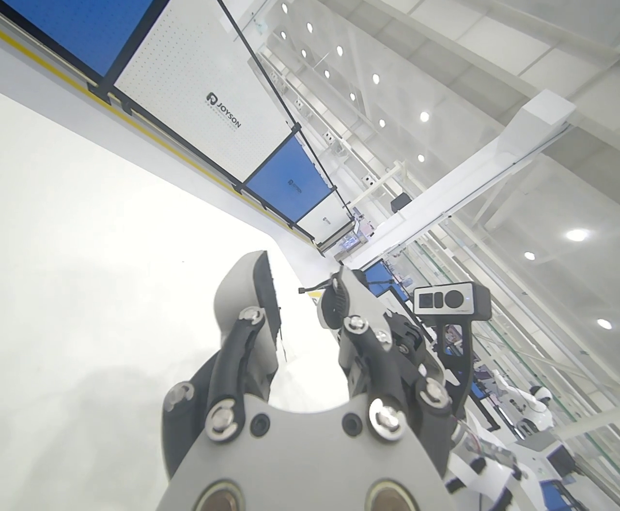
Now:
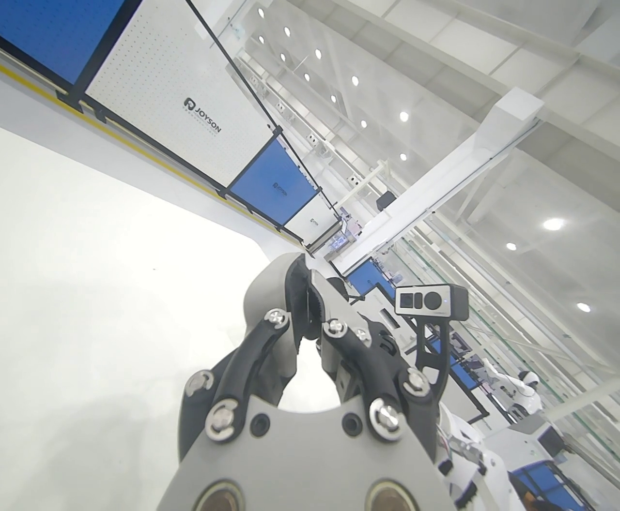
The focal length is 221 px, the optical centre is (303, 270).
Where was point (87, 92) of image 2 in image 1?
[116, 84]
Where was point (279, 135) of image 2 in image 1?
[297, 132]
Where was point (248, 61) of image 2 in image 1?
[269, 57]
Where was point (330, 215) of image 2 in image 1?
[342, 215]
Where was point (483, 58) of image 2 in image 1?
[511, 61]
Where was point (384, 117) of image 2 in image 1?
[403, 117]
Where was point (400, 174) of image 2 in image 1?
[416, 176]
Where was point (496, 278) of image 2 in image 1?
[512, 287]
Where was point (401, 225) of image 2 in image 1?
[415, 228]
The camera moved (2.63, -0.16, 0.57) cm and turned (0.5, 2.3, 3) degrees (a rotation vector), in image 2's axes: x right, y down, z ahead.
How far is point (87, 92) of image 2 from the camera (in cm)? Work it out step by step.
Same point in image 1: (116, 84)
Lens distortion: too large to triangulate
Estimated depth: about 147.2 cm
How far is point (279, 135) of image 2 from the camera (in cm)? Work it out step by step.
Same point in image 1: (297, 132)
Lens distortion: small
Corrected for the turn = (297, 132) rotated by (-0.5, -2.3, -3) degrees = (281, 135)
Parallax in x = 281 - 279 = 2 px, too small to triangulate
Estimated depth: about 242.6 cm
